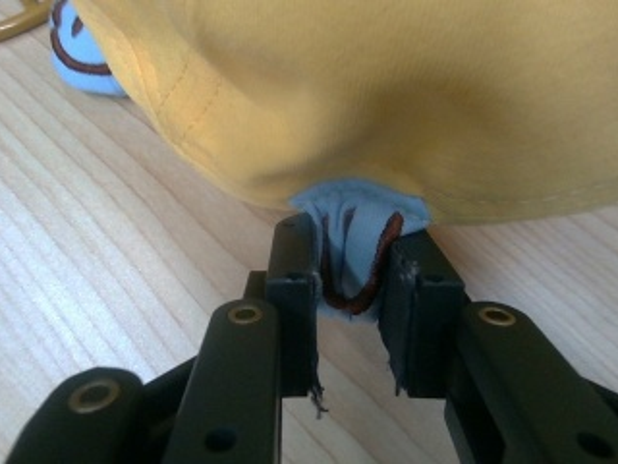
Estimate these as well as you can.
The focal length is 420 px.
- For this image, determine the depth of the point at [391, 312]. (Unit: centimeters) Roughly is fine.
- ~9 cm.
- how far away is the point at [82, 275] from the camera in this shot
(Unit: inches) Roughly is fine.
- ~5 in.
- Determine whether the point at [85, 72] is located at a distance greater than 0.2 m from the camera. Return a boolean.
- False
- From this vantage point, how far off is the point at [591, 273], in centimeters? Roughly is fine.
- ~14 cm.
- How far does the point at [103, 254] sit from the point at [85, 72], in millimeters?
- ~59 mm.
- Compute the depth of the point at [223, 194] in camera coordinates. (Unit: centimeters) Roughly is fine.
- ~14 cm.
